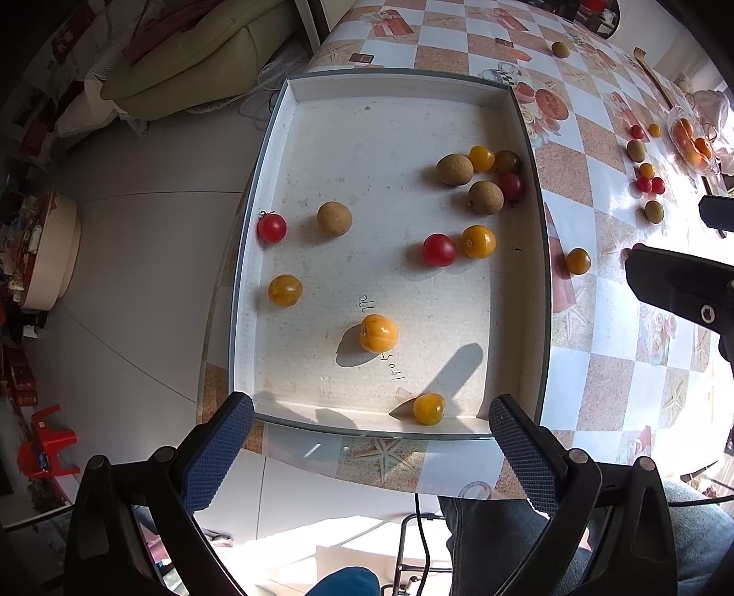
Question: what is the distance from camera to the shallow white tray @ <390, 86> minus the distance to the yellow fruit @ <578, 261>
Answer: 1.1 inches

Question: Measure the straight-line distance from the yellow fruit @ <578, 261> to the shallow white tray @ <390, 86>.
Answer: 8.8 inches

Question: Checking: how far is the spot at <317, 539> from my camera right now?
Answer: 28.7 inches

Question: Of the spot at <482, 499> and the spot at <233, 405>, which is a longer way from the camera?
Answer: the spot at <482, 499>

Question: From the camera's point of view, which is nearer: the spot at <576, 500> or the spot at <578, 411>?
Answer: the spot at <576, 500>

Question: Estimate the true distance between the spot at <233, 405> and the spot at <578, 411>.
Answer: 9.5 inches

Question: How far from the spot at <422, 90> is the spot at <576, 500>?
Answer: 11.7 inches

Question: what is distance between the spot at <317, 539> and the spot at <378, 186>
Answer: 40.8 inches

